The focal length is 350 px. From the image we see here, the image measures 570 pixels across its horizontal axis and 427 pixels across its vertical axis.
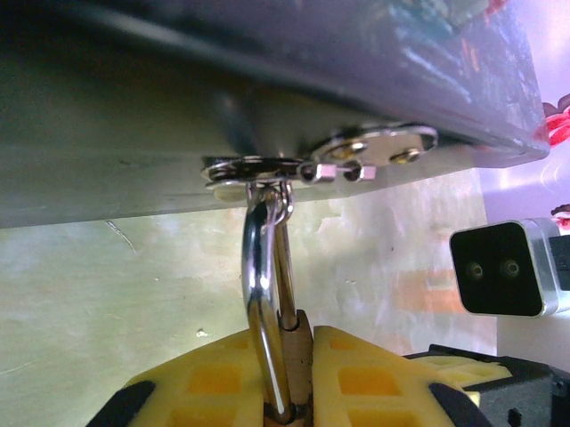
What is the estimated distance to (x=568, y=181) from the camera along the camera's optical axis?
0.515 m

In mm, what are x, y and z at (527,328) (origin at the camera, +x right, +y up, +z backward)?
(109, -52, -155)

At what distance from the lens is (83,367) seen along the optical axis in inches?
3.61

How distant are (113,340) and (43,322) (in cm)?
1.9

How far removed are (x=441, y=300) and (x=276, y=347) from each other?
0.294 metres

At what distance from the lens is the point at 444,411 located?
0.178 ft

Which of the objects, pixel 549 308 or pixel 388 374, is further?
pixel 549 308

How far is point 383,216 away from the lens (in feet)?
0.805

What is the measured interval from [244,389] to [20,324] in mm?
61

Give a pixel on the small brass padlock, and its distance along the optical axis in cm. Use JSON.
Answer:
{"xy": [305, 360], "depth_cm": 7.6}

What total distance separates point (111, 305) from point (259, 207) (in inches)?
2.57

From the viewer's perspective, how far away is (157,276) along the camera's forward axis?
0.112 metres

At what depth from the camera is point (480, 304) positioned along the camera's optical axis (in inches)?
6.55

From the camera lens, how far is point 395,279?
0.246 meters

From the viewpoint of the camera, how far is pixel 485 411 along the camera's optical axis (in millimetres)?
102

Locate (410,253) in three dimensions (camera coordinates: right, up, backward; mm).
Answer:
(98, -32, -273)

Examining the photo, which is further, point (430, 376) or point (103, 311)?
point (103, 311)

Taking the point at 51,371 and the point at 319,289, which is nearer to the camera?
the point at 51,371
